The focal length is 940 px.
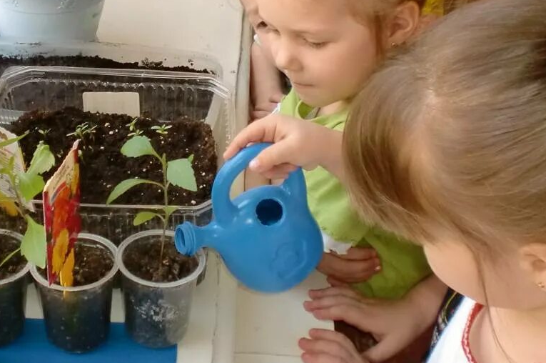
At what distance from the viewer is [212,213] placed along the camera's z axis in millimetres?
1050

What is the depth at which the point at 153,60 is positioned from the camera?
1.37 m

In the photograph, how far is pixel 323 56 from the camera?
114cm

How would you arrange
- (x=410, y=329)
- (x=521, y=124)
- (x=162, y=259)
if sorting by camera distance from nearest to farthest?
1. (x=521, y=124)
2. (x=162, y=259)
3. (x=410, y=329)

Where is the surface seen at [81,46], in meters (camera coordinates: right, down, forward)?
(-0.28, -0.20, 1.34)

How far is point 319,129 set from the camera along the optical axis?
104 cm

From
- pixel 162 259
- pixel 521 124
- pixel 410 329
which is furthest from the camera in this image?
pixel 410 329

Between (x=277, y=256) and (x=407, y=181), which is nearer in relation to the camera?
(x=407, y=181)

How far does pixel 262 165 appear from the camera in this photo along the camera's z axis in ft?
3.30

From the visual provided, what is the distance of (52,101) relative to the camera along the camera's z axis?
129cm

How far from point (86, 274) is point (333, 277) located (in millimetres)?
350

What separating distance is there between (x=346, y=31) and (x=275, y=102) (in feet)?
1.38

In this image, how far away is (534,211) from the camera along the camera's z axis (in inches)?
28.8

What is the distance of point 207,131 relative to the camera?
47.2 inches

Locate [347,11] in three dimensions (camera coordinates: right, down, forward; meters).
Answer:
(0.09, -0.20, 1.12)

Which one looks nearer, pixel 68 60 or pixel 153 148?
pixel 153 148

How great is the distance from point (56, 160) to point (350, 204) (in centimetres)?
36

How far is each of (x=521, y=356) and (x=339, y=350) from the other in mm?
221

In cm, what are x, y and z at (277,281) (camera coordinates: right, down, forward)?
(0, 11, 104)

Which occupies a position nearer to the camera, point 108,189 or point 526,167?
point 526,167

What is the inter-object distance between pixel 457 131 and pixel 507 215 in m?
0.08

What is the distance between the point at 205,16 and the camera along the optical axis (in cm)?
157

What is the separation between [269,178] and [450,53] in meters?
0.36
